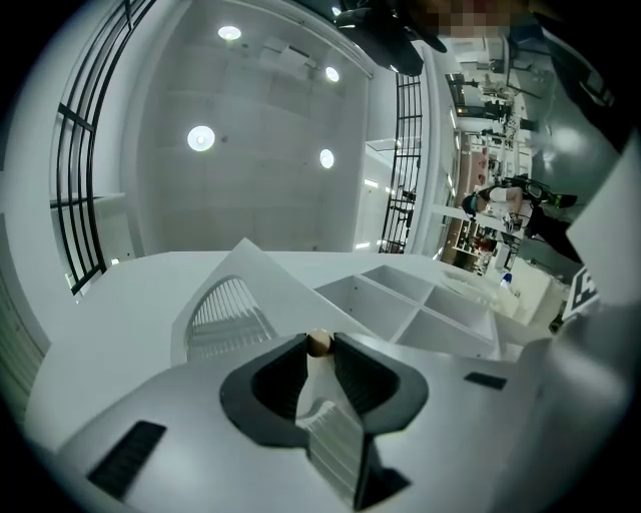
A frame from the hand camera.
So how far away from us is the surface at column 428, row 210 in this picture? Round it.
Approx. 3.6 metres.

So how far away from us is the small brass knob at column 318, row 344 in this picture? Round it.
Approx. 0.1 metres.

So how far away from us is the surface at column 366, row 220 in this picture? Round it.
Approx. 5.9 metres.

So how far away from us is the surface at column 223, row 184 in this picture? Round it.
Approx. 3.2 metres.

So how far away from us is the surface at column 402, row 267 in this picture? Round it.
Approx. 1.7 metres.

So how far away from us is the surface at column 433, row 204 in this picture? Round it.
Approx. 3.4 metres.

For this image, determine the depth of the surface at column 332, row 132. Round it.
Approx. 4.2 metres.

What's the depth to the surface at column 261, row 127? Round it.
Approx. 3.1 metres.

